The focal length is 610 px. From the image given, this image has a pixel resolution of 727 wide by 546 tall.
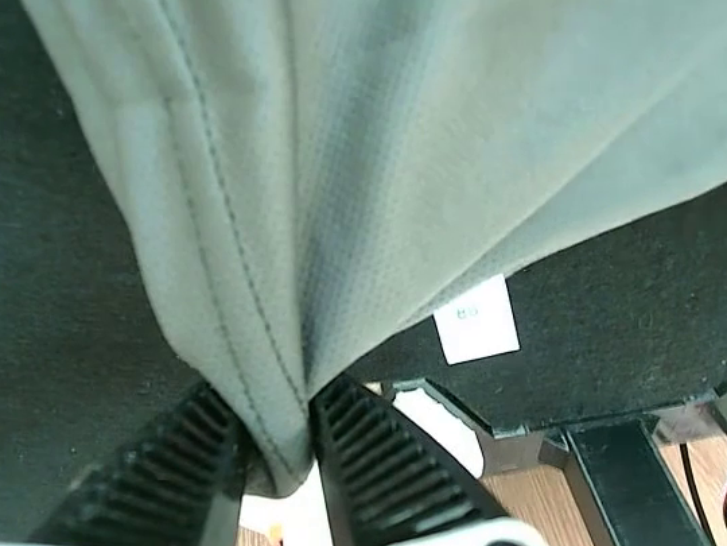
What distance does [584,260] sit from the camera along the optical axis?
0.188m

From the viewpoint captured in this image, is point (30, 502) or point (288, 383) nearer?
point (288, 383)

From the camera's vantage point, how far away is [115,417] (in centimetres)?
21.3

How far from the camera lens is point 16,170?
155mm

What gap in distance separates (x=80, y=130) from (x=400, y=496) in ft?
0.376

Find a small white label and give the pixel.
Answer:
[475, 321]

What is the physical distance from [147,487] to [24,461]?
0.509 ft

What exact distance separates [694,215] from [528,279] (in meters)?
0.050

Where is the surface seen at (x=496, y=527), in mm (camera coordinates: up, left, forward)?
(-40, -21, 95)

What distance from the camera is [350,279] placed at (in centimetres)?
15.4

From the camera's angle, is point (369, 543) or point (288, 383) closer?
point (369, 543)

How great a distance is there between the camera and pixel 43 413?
0.690ft

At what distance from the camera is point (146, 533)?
0.315 feet

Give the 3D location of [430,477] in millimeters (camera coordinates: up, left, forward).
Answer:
(-37, -12, 110)

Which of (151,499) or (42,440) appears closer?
(151,499)

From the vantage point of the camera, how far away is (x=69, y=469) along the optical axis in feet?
0.756

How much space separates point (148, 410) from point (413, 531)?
142mm

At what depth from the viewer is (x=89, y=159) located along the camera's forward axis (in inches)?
6.08
